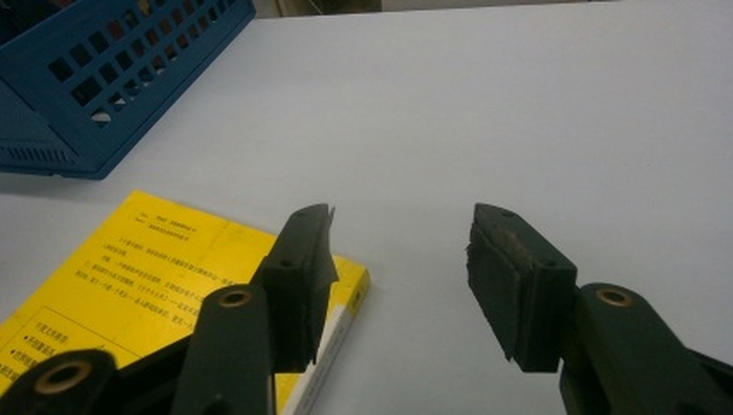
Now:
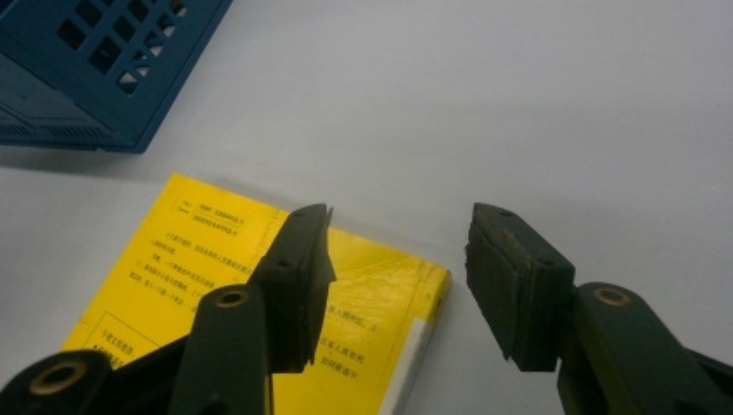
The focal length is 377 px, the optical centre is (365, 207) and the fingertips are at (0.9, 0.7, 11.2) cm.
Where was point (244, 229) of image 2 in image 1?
[196, 235]
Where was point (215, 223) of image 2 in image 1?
[168, 231]
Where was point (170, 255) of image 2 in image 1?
[120, 256]
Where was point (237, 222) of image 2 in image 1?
[190, 230]
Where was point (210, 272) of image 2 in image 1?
[158, 270]
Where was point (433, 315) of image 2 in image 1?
[351, 309]
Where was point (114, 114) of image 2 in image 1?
[83, 141]
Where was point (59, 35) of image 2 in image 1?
[50, 68]
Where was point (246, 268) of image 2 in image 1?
[193, 267]
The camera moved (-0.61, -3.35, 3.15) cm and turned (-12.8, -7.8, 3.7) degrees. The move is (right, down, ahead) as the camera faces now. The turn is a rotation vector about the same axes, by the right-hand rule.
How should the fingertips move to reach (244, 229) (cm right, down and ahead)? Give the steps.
In image 1: (196, 235)
Lens distortion: small
Without the rotation = (196, 235) rotated by (12.8, 7.8, -3.7) degrees = (253, 160)
Disparity in y = 160 - 229 = -69 px
Pixels from centre = 160 - 207 = -47 px
Depth = (focal length * move down - pixels from centre * move ahead) / disparity = (377 * (-3.35) - (-47) * 3.15) / (-69) = (-1262.95 - (-148.05)) / (-69) = -1114.9 / (-69) = 16.2 cm
Right of the camera = (x - centre x) * depth / focal length = (244 - 365) * 16.2 / 377 = -5.2 cm
Down from the camera = (y - centre y) * depth / focal length = (229 - 207) * 16.2 / 377 = 0.9 cm
From the fingertips = (right, down, depth) - fingertips = (-5.2, 0.9, 16.2) - (0.9, 0.7, 11.2) = (-6.1, 0.2, 5.0) cm
Would the fingertips close on that exact spot? no
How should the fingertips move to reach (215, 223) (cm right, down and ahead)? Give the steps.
In image 1: (168, 231)
Lens distortion: small
Without the rotation = (168, 231) rotated by (12.8, 7.8, -3.7) degrees = (228, 158)
Disparity in y = 158 - 223 = -65 px
Pixels from centre = 158 - 207 = -49 px
Depth = (focal length * move down - pixels from centre * move ahead) / disparity = (377 * (-3.35) - (-49) * 3.15) / (-65) = (-1262.95 - (-154.35)) / (-65) = -1108.6 / (-65) = 17.1 cm
Right of the camera = (x - centre x) * depth / focal length = (215 - 365) * 17.1 / 377 = -6.8 cm
Down from the camera = (y - centre y) * depth / focal length = (223 - 207) * 17.1 / 377 = 0.7 cm
From the fingertips = (right, down, depth) - fingertips = (-6.8, 0.7, 17.1) - (0.9, 0.7, 11.2) = (-7.7, 0.0, 5.9) cm
Would the fingertips close on that exact spot? no
